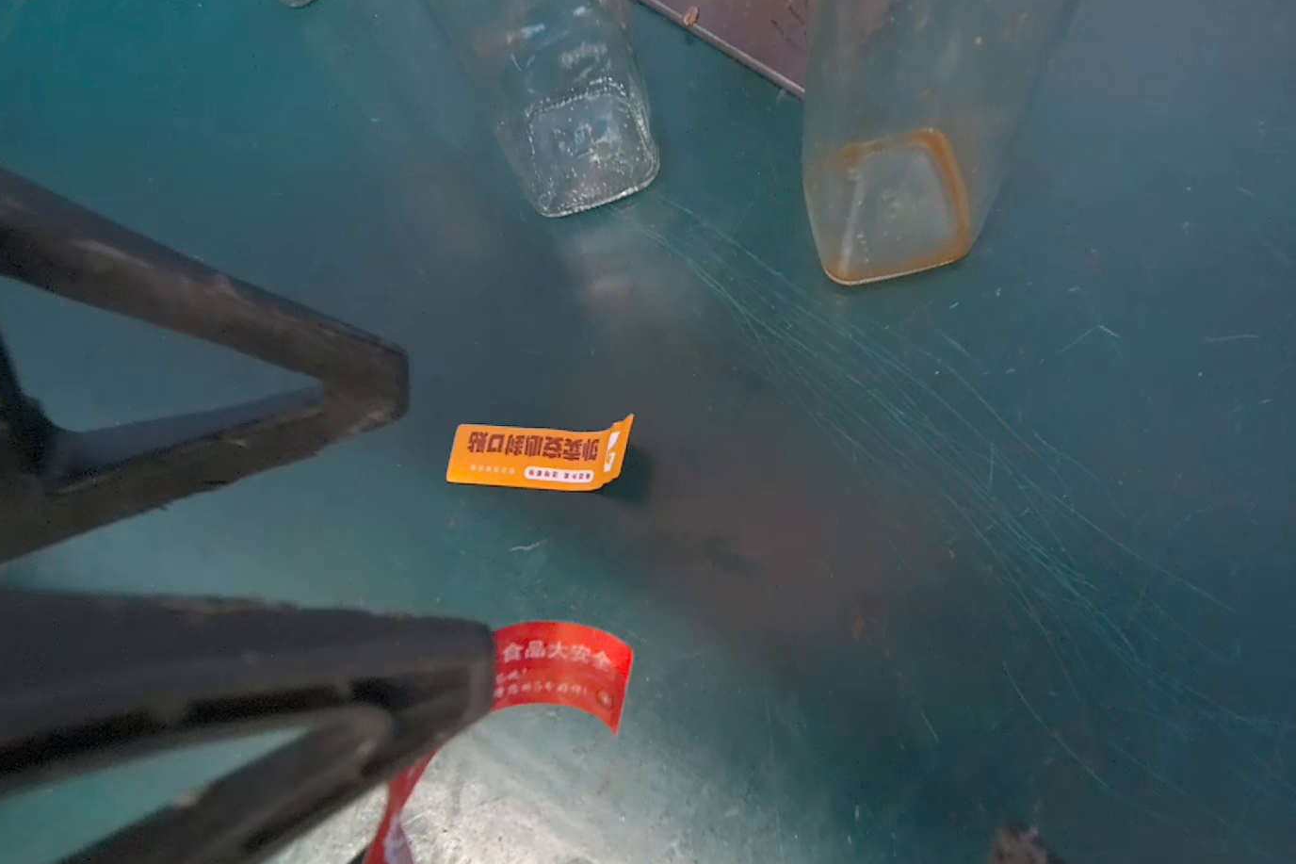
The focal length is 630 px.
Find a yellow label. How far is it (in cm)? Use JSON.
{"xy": [500, 455], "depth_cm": 23.2}
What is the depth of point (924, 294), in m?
0.23
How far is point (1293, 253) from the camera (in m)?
0.21
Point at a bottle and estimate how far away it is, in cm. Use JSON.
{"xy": [538, 39], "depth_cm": 19.4}
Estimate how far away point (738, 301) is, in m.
0.23
